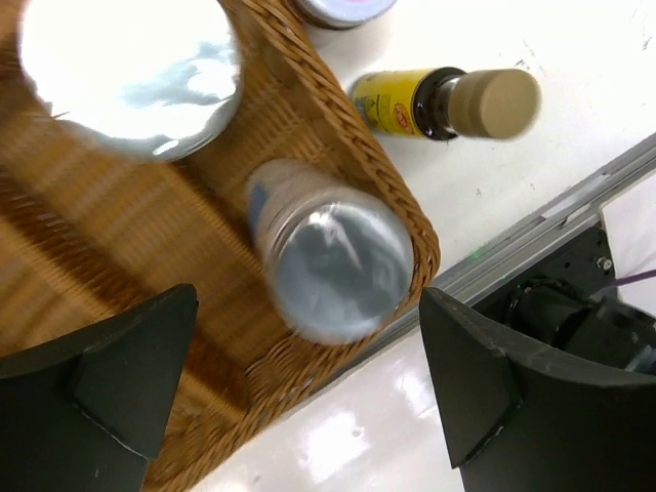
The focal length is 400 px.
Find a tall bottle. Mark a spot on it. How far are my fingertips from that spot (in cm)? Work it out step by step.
Where the fingertips would meet: at (305, 295), depth ≈ 14.9 cm
Tall bottle: at (447, 103), depth ≈ 18.2 cm
Ahead = object depth - fingertip depth = 18.2 - 14.9 = 3.3 cm
Right of the fingertips ≈ 6.3 cm
Down from the fingertips ≈ -8.4 cm
Straight-line distance = √(ahead² + right² + down²) = √(3.3² + 6.3² + (-8.4)²) = 11.0 cm
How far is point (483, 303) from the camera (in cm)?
38.5
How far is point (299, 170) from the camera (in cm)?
22.9
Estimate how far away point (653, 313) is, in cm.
45.8
